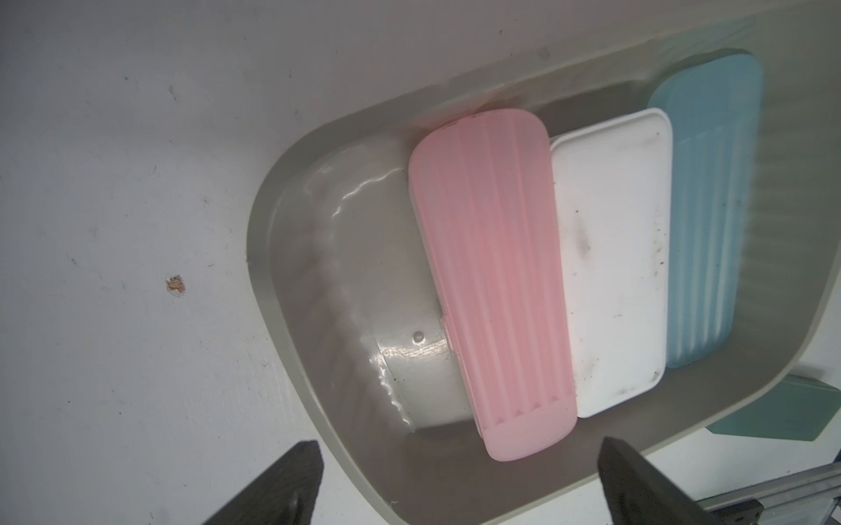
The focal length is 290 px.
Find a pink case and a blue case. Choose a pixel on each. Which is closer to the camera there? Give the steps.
Pink case: at (480, 166), depth ≈ 15.8 cm
Blue case: at (711, 97), depth ≈ 19.6 cm
Depths: 15.8 < 19.6
Closer: pink case
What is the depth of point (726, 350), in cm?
26.5
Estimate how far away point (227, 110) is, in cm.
16.0
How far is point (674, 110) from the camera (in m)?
0.193
